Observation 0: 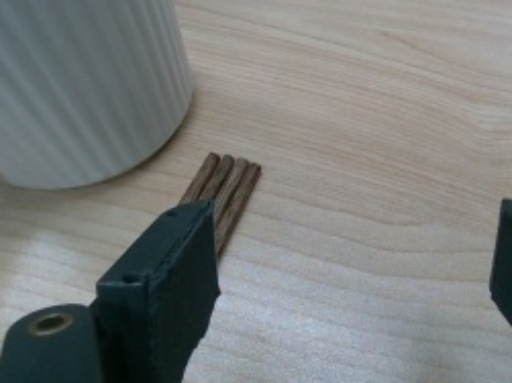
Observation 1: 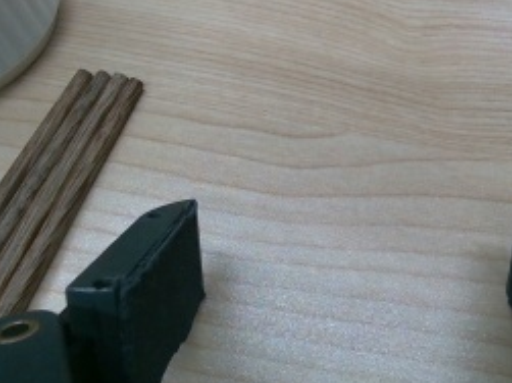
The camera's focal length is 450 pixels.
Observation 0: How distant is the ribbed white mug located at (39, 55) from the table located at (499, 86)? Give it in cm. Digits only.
16.4

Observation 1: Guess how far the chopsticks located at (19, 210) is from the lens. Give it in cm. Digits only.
11.9

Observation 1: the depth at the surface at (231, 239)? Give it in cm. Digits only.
11.2

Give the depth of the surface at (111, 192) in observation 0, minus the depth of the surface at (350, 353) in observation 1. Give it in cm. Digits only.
7.0

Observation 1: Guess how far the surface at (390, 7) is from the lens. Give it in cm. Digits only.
14.6

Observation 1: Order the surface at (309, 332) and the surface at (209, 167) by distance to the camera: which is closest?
surface at (309, 332)

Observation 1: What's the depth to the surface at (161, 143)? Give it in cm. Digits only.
12.9

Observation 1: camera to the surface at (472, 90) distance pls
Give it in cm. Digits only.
12.5

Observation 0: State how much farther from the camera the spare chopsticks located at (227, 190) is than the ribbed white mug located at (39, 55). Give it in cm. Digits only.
3.7

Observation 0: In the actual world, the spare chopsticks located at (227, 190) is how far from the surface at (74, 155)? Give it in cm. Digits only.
4.9

